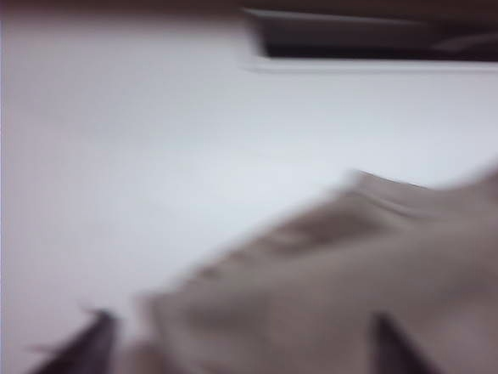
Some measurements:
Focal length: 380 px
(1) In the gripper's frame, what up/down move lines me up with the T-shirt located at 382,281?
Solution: down: 10.1 cm
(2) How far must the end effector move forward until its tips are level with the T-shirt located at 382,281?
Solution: 11.7 cm
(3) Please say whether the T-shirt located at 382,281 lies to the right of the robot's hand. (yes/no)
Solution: yes
